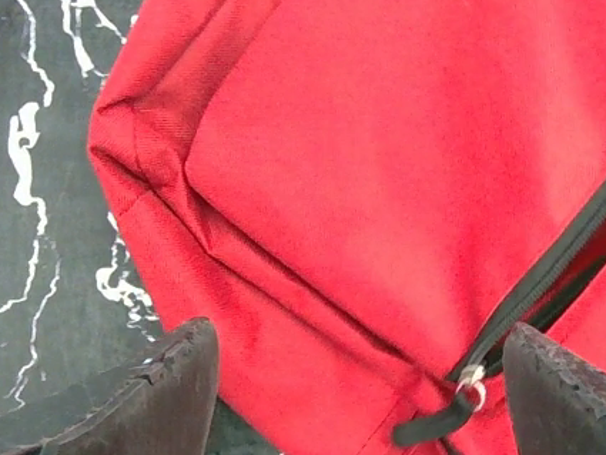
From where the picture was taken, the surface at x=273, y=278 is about 27.2cm away.
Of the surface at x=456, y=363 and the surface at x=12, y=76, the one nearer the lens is the surface at x=456, y=363.
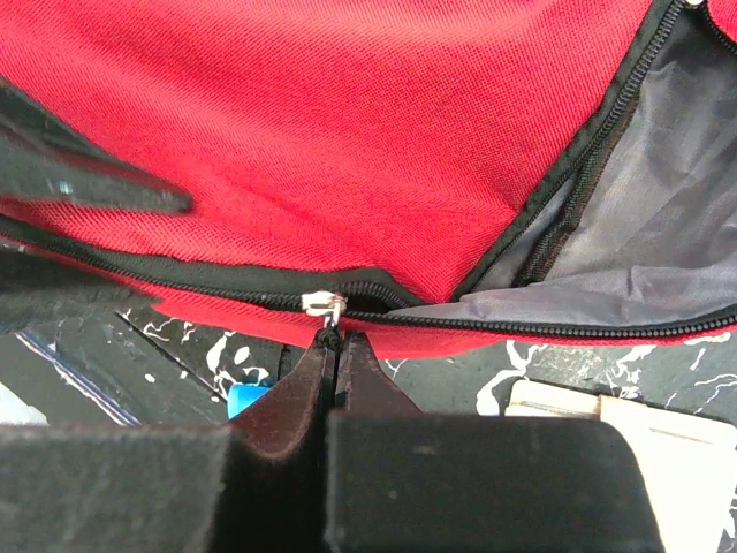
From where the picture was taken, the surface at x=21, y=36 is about 16.6cm away.
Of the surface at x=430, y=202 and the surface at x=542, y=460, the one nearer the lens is the surface at x=542, y=460.
